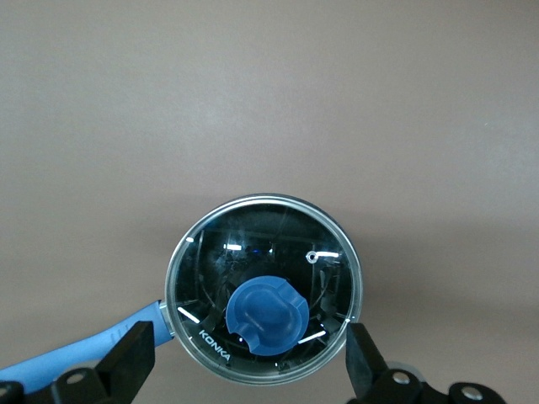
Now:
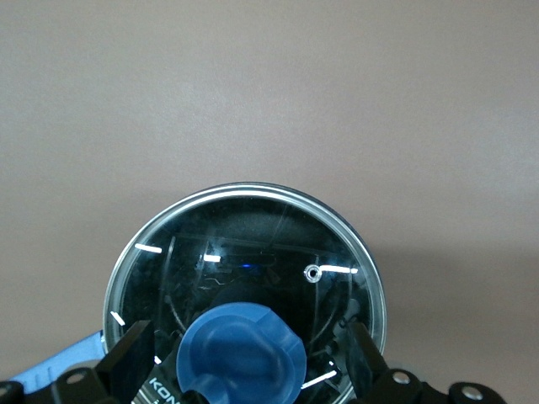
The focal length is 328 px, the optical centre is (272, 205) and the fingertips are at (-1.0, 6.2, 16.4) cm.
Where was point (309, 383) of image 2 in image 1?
[306, 339]
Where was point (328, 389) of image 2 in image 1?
[319, 344]
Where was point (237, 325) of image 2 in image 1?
[263, 290]
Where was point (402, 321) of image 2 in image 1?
[377, 295]
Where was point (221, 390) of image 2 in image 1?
[254, 333]
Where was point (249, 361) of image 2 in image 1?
[271, 314]
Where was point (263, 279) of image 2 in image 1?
[277, 261]
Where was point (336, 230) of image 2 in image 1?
[328, 227]
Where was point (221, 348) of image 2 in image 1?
[253, 306]
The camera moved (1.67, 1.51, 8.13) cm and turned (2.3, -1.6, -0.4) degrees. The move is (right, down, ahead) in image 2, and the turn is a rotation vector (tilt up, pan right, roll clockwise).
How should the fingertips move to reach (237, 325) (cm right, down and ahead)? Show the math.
In image 1: (263, 290)
Lens distortion: small
Corrected for the turn = (263, 290) rotated by (-2.3, 1.6, 0.4) degrees = (271, 304)
Shift in x = 271 − 237 = 34 px
Pixels from centre = 271 − 272 = -1 px
Depth = (focal length × move right − pixels from centre × move ahead) ÷ shift = (328 × 1.67 − (-1) × 8.13) ÷ 34 = (547.76 − (-8.13)) ÷ 34 = 555.89 ÷ 34 = 16.3 cm
Right of the camera = (x − centre x) × depth ÷ focal length = (237 − 272) × 16.3 ÷ 328 = -1.7 cm
Down from the camera = (y − centre y) × depth ÷ focal length = (325 − 205) × 16.3 ÷ 328 = 6.0 cm
Offset = (right, down, depth) − fingertips = (-1.7, 6.0, 16.3) − (-1.0, 6.2, 16.4) = (-0.7, -0.2, -0.1) cm
If I closed now, would that point be between the fingertips? yes
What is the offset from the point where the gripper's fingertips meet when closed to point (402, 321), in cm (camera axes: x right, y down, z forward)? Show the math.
In image 1: (377, 295)
Lens distortion: small
Corrected for the turn = (377, 295) rotated by (-2.3, 1.6, 0.4) degrees = (388, 311)
Shift in x = 388 − 402 = -14 px
Pixels from centre = 388 − 272 = 116 px
Depth = (focal length × move right − pixels from centre × move ahead) ÷ shift = (328 × 1.67 − 116 × 8.13) ÷ (-14) = (547.76 − 943.08) ÷ (-14) = -395.32 ÷ (-14) = 28.2 cm
Right of the camera ≈ 11.4 cm
Down from the camera ≈ 10.1 cm
Offset = (right, down, depth) − fingertips = (11.4, 10.1, 28.2) − (-1.0, 6.2, 16.4) = (12.4, 3.9, 11.8) cm
If I closed now, would that point be between the fingertips? no
